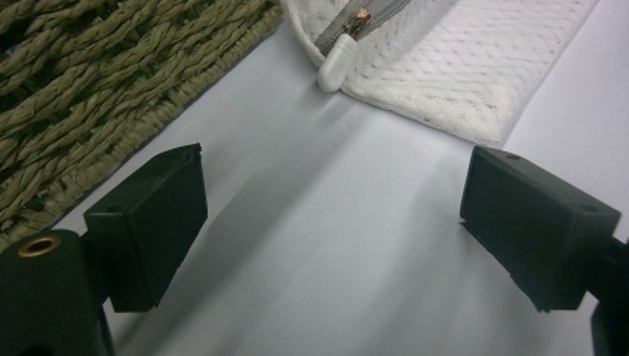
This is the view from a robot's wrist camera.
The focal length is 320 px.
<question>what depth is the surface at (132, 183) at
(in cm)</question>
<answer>6.9 cm</answer>
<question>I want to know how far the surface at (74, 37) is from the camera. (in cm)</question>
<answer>7.8 cm</answer>
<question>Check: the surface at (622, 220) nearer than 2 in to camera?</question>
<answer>no</answer>
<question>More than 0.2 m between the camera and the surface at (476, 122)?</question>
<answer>no</answer>
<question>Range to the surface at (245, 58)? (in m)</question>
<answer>0.131 m</answer>
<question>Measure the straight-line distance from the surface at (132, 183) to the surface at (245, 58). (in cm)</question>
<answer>8.0 cm</answer>
